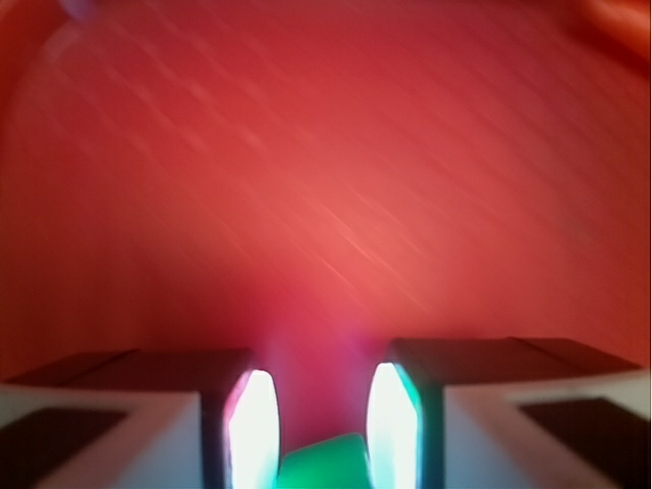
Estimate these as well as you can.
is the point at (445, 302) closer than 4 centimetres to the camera no
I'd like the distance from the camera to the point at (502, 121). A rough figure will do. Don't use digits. nine centimetres
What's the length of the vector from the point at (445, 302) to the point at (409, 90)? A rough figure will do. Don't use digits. six centimetres
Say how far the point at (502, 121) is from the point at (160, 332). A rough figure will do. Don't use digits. eleven centimetres
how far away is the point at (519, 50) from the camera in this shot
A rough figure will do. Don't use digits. ten centimetres
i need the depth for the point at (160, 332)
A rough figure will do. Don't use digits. nine centimetres
